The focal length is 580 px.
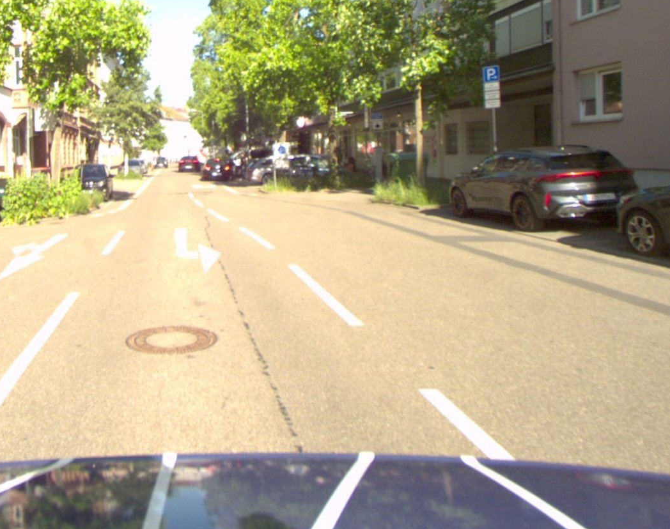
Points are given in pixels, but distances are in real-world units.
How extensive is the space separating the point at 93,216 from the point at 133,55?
5091 mm

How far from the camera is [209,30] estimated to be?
5938 cm

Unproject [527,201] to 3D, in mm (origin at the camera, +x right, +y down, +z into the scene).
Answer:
(3353, -1266, 12334)

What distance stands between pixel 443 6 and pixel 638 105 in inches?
257

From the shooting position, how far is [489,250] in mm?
11132

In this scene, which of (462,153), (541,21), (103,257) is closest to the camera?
(103,257)

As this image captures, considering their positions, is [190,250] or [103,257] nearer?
[103,257]

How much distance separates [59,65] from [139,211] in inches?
207

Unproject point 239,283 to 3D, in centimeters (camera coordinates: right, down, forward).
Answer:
(-129, 26, 766)

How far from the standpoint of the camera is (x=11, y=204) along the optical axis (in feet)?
43.9

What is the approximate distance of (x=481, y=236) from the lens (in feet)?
42.3

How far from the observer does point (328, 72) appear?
76.1ft

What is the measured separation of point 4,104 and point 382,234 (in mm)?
20550

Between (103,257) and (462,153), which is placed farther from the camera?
(462,153)

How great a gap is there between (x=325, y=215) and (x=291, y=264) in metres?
7.34

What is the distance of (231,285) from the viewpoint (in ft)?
24.8

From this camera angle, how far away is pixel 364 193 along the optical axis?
23242mm

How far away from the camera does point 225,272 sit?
8387 millimetres

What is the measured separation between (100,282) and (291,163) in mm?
18429

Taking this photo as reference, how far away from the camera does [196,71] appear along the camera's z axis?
60.0 meters

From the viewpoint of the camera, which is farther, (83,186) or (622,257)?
(83,186)

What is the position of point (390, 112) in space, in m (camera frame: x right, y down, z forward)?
(2.63, -8.06, 31.92)

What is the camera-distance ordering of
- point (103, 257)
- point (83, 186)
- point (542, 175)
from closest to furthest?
point (103, 257) → point (542, 175) → point (83, 186)
